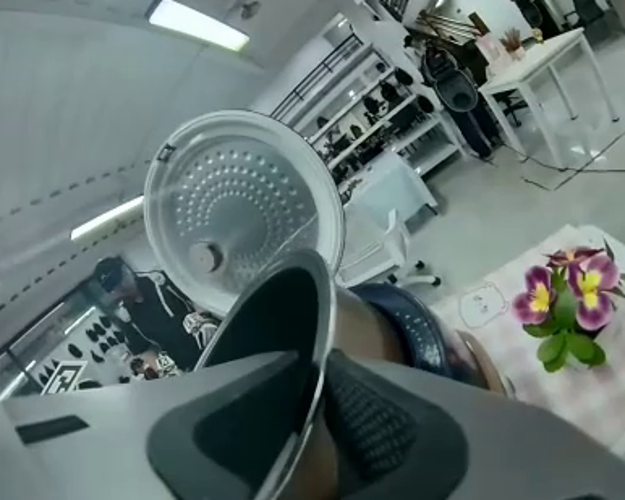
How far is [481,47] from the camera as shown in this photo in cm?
125.3

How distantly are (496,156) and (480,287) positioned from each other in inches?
99.01

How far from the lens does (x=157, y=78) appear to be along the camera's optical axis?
185.8 centimetres

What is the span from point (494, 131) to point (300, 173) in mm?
2897

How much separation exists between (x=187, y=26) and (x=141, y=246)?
3.998 metres

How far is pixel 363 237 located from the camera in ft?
4.465

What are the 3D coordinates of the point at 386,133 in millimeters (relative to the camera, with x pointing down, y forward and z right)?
(-1633, 3122, 1036)

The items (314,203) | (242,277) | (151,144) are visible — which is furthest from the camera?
(151,144)

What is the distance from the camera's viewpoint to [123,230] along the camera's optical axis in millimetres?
3935

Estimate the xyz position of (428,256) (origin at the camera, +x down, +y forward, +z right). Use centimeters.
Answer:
(6.0, 185.2, 92.9)

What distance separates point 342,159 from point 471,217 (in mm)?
2168

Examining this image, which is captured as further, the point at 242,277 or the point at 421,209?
the point at 421,209

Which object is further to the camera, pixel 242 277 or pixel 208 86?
pixel 208 86

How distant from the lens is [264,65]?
3.025m

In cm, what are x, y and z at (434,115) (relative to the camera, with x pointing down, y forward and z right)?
(-163.1, 253.7, 149.7)

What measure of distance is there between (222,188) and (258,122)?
0.093m

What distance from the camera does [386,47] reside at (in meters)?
2.570

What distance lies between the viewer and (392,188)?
2.094 meters

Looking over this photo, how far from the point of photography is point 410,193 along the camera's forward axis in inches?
82.38

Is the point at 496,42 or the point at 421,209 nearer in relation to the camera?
the point at 496,42

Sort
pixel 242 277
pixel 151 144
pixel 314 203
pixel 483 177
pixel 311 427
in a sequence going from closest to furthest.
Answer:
1. pixel 311 427
2. pixel 314 203
3. pixel 242 277
4. pixel 483 177
5. pixel 151 144

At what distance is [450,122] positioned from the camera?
2.481 meters

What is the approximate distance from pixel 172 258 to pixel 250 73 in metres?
3.803
